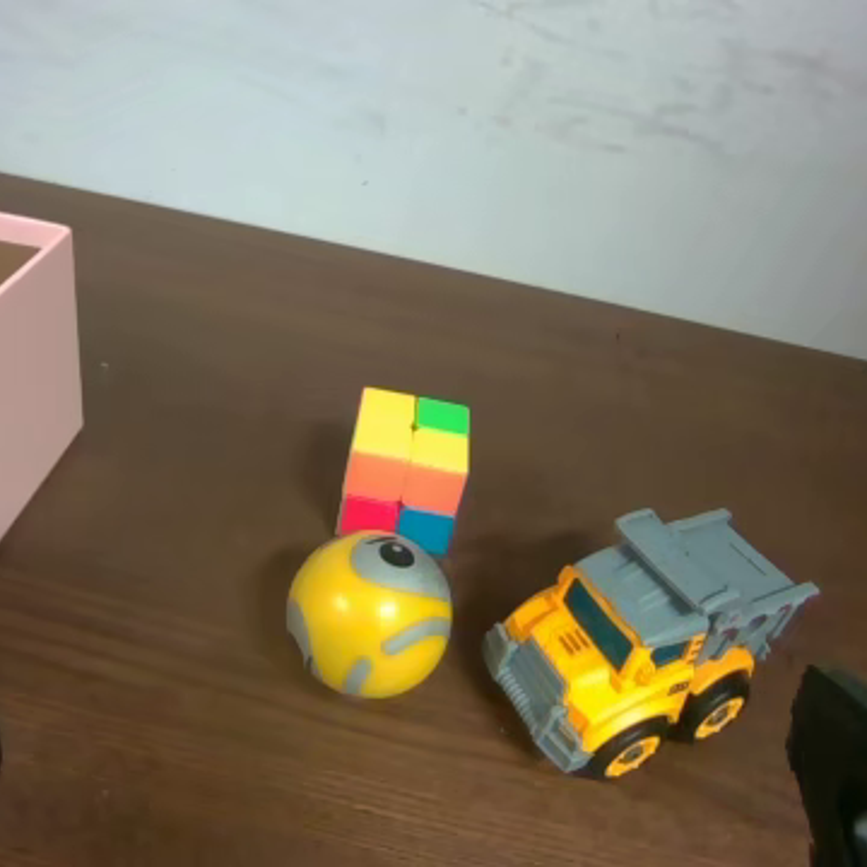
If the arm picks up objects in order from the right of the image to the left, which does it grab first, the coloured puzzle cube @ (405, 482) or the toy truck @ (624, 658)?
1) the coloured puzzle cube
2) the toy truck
2
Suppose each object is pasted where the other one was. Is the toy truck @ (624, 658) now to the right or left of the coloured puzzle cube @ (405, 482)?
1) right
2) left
2
